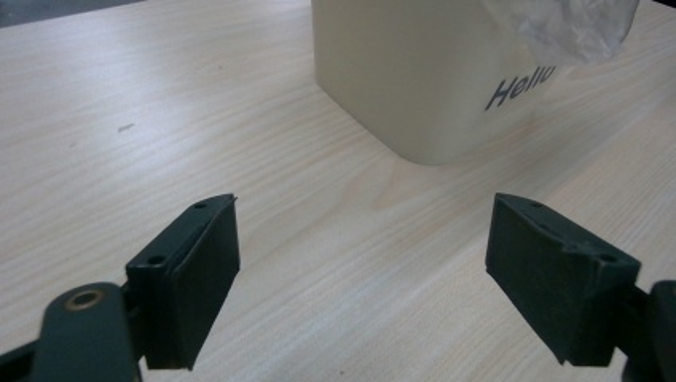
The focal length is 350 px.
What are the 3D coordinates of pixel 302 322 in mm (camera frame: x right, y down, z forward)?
(-16, 60, 159)

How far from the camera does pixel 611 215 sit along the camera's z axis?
0.210m

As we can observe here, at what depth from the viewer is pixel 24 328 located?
0.487 feet

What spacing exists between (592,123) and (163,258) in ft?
1.034

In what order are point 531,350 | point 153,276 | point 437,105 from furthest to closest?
point 437,105 > point 531,350 > point 153,276

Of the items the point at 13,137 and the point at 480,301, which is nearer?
the point at 480,301

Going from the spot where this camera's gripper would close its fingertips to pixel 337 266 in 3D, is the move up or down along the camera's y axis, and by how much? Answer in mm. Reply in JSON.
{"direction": "down", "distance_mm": 31}

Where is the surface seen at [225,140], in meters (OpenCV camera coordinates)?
(-0.076, -0.034, 0.233)

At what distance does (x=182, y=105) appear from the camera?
0.835ft

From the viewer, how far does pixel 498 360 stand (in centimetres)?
15.3

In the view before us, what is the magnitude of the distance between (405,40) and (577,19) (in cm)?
8.2

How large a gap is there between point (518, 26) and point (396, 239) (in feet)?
0.383

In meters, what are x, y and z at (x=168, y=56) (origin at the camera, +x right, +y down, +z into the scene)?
(-0.147, -0.117, 0.298)

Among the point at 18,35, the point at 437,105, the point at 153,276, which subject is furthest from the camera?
the point at 18,35

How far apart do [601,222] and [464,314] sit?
0.113m

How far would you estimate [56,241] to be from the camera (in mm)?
178

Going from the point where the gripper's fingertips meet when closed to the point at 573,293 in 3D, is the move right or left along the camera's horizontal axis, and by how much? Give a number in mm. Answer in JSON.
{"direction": "right", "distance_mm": 36}

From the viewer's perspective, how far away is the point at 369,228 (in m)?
0.194

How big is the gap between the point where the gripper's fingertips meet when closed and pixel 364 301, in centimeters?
7.0

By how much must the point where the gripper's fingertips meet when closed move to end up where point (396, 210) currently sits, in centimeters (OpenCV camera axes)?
(2.4, 0.4, 8.9)

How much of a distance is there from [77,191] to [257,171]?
103mm

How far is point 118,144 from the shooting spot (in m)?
0.226

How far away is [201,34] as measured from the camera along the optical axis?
326mm

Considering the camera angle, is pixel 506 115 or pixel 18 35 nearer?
pixel 506 115

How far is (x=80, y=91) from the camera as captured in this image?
0.853 feet

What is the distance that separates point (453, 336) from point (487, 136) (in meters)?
0.143
